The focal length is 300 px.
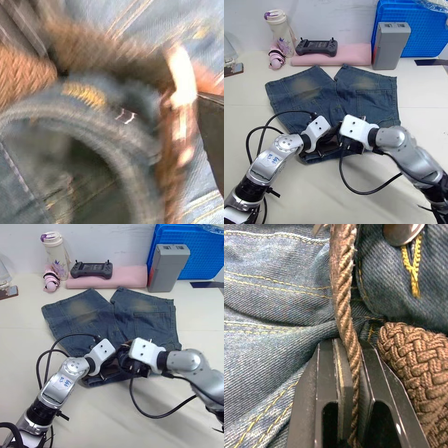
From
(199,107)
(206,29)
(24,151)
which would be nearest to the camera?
(199,107)

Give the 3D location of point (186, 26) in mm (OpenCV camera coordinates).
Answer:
(50, -59, 212)

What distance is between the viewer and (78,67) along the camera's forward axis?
13.0 cm

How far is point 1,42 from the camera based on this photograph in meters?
0.123

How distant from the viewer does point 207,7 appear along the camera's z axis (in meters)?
0.224

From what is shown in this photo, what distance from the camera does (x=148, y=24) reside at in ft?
0.660

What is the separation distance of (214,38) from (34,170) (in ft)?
0.514

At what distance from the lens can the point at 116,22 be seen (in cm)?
19.1

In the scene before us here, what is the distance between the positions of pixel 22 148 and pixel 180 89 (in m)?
0.070

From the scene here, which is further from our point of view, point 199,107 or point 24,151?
point 24,151

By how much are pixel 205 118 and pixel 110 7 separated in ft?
0.398

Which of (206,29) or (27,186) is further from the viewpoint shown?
(206,29)

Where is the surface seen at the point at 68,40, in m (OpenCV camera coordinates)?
(-0.019, -0.031, 0.129)

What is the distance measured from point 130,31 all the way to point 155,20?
22 millimetres

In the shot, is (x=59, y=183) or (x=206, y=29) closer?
(x=59, y=183)

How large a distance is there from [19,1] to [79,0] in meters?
0.069

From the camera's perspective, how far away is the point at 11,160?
12.8cm

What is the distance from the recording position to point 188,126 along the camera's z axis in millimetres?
102

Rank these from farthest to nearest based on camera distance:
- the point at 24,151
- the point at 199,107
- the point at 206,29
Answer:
the point at 206,29 > the point at 24,151 > the point at 199,107

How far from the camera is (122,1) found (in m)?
0.198

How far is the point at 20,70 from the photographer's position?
12.4 cm

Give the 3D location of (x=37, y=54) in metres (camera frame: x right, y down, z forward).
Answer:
(-0.032, -0.025, 0.127)
